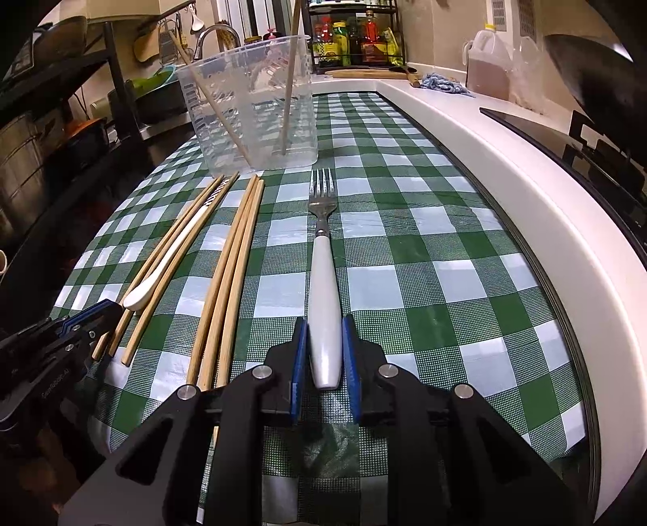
Operator: How far does the camera sit from point (523, 306)?
A: 58 mm
B: 28 mm
C: 120 mm
Robot: C: 120 mm
Operator: Say the depth of point (331, 425).
A: 210 mm
B: 96 mm
C: 1001 mm
D: 458 mm
Robot: B: 96 mm
Operator: Let me know the depth of point (270, 390).
A: 50 mm
B: 106 mm
C: 153 mm
D: 73 mm
Robot: D: 73 mm
Operator: Could you estimate how far point (457, 131) is from the camera?
A: 208 mm
B: 569 mm
C: 344 mm
Robot: A: 208 mm
Operator: how far away is point (412, 242) from the camera in this shot
A: 364 mm
B: 168 mm
C: 247 mm
Robot: B: 168 mm
Operator: Which has more distance from the camera: point (425, 220) or point (441, 184)?
A: point (441, 184)
B: point (425, 220)
Robot: A: point (441, 184)
Operator: distance from point (412, 242) to point (441, 184)?
A: 47 mm
B: 23 mm
C: 11 mm
D: 98 mm
Robot: D: 98 mm
